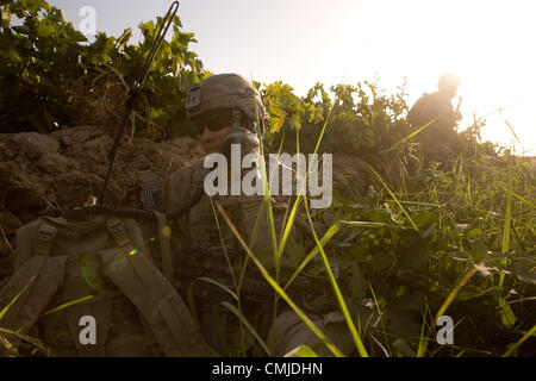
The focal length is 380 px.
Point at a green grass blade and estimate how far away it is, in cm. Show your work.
Pixel: (279, 288)
Opposite edges: (216, 201), (337, 356)
Size in the image = sqrt((337 - 216)^2 + (356 - 201)^2) = 197 px
Actual size: about 35.1 cm
Distance from the camera = focal length * actual size / size in the image = 380 * 35.1 / 197 = 67.7 cm
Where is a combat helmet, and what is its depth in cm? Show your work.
Pixel: (226, 98)
Opposite edges: (188, 93), (263, 105)
Size in the image = sqrt((263 - 188)^2 + (105 - 93)^2) = 76 px
Actual size: about 28.1 cm
Distance from the camera = focal length * actual size / size in the image = 380 * 28.1 / 76 = 140.5 cm
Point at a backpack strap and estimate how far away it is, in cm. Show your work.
Pixel: (151, 297)
Opposite edges: (107, 224), (194, 355)
Size in the image = sqrt((194 - 107)^2 + (355 - 224)^2) = 157 px
Actual size: about 46.8 cm
Distance from the camera = focal length * actual size / size in the image = 380 * 46.8 / 157 = 113.3 cm
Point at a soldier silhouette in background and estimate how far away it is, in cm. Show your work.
Pixel: (437, 120)
Opposite edges: (434, 160), (443, 74)
Size in the image = sqrt((443 - 434)^2 + (160 - 74)^2) = 86 px
Actual size: about 85.5 cm
Distance from the camera = focal length * actual size / size in the image = 380 * 85.5 / 86 = 377.8 cm
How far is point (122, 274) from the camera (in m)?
1.127
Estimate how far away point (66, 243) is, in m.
1.186
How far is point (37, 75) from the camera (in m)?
1.761
